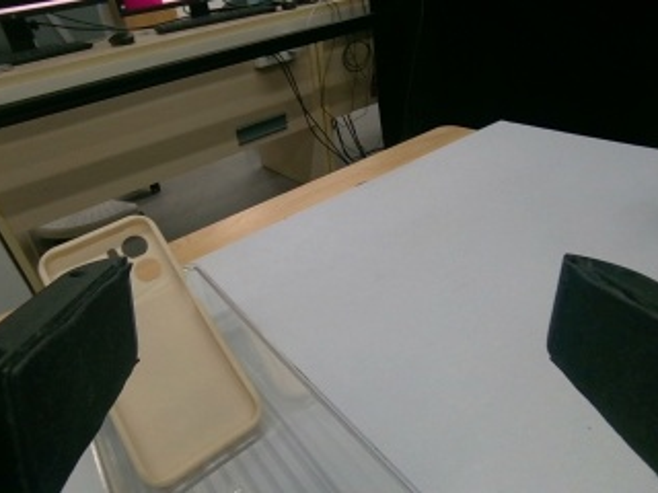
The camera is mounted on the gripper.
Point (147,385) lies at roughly 27.0 cm from the camera.
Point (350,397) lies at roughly 29.7 cm from the camera.
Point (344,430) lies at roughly 27.7 cm from the camera.
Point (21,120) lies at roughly 90.4 cm from the camera.
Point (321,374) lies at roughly 31.6 cm from the camera.
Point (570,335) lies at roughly 9.0 cm from the camera.
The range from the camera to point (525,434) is 26.5 cm.
